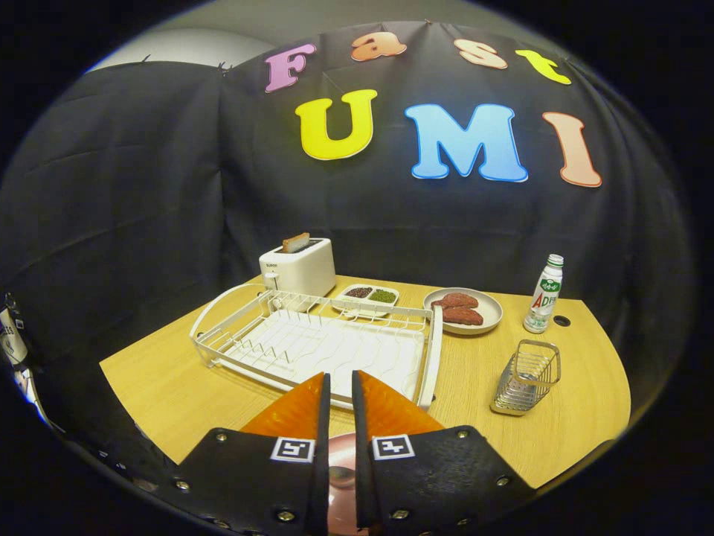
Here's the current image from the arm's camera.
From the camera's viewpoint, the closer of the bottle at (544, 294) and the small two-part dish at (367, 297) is the bottle.
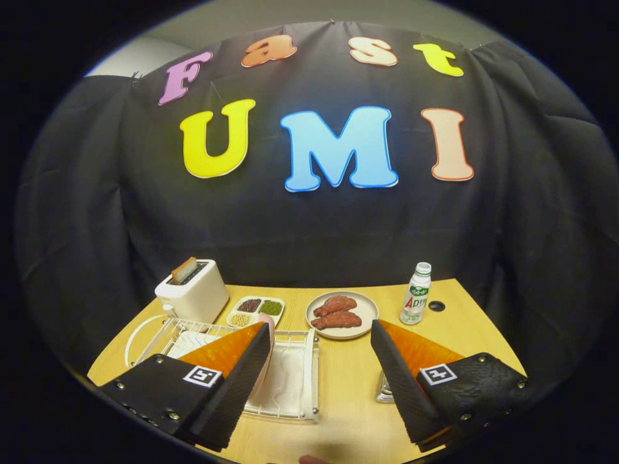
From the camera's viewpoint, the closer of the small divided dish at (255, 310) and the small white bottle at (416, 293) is the small white bottle.
